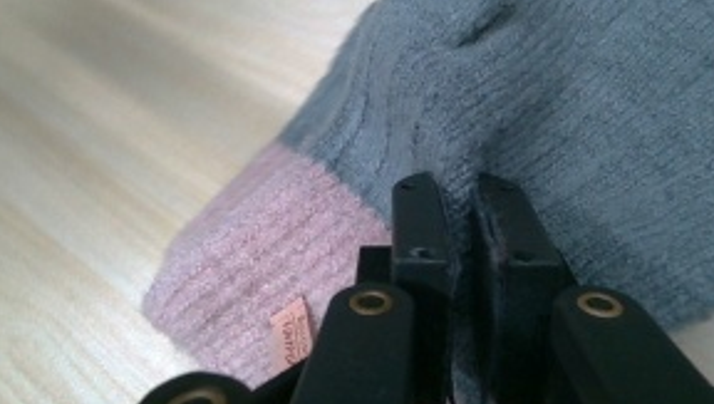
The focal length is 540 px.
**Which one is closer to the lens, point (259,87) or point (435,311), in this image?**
point (435,311)

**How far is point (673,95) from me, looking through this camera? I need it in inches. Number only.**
3.8

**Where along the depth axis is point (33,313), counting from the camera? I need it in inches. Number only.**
7.9

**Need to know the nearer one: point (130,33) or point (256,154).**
point (256,154)

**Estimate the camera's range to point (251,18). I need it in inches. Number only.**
8.4

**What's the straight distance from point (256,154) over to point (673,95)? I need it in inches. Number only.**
5.4

